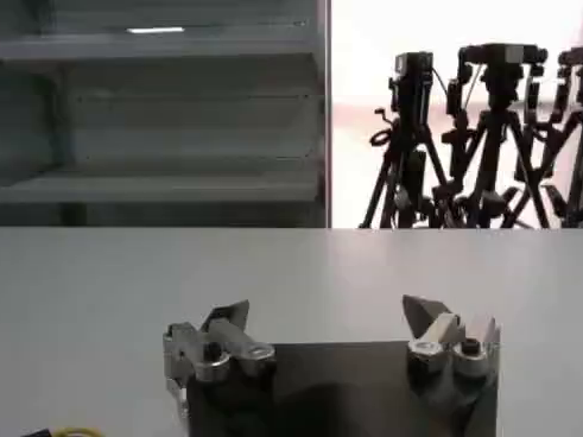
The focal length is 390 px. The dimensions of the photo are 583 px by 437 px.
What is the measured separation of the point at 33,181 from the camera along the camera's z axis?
4.007 ft

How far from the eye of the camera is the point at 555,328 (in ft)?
1.036

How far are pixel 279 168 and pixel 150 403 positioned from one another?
1018 millimetres

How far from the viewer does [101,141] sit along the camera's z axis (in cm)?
143.9

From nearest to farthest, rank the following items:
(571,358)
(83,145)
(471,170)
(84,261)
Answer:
(571,358)
(84,261)
(471,170)
(83,145)

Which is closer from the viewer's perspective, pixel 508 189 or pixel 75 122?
pixel 508 189

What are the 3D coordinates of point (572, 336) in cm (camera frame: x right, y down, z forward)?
(23.2, 9.7, 30.4)

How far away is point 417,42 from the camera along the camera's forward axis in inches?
53.88

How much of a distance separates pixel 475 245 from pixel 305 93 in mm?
962

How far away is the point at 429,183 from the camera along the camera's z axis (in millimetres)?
1203

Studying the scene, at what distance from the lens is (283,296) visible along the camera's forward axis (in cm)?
38.6

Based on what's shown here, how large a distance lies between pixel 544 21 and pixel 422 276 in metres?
1.464

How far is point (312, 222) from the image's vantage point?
1401 mm

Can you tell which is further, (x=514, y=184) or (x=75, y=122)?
(x=75, y=122)

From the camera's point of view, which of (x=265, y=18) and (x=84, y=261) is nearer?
(x=84, y=261)

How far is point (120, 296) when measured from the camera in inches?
15.84

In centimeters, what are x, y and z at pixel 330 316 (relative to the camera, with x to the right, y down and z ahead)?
(3.5, 8.7, 34.8)

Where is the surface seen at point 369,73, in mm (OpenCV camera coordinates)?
(266, -491, 1322)

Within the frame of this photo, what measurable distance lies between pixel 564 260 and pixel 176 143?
49.33 inches

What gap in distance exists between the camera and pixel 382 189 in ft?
4.313

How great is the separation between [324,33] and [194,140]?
649 mm

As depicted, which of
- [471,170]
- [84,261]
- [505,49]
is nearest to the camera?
[84,261]

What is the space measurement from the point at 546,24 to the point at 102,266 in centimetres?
165.1
